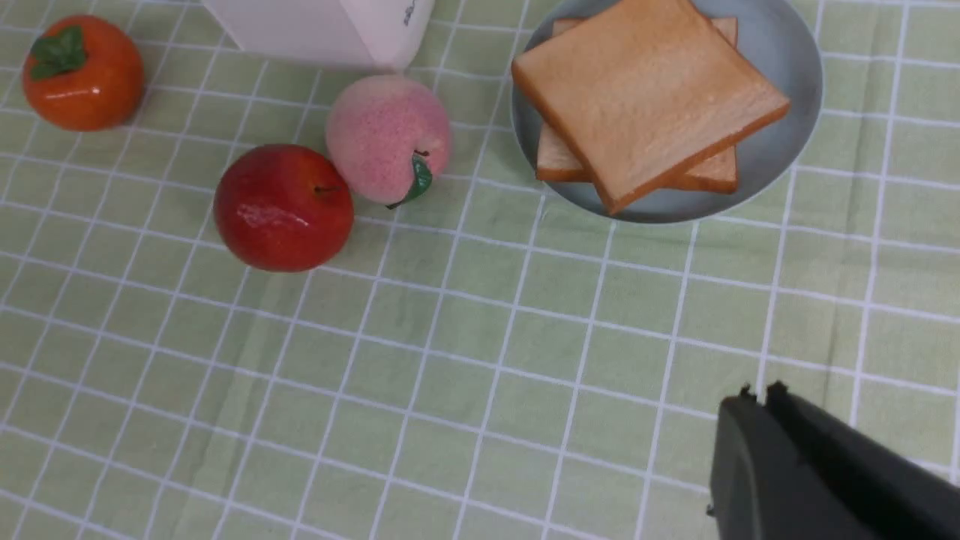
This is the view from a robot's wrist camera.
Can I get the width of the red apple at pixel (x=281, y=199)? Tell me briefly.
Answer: The red apple at pixel (x=281, y=199) is roughly 8.2 centimeters across.
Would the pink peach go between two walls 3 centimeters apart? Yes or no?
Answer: no
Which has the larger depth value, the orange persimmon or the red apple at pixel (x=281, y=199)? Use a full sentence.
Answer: Between the orange persimmon and the red apple at pixel (x=281, y=199), the greater distance from the camera belongs to the orange persimmon.
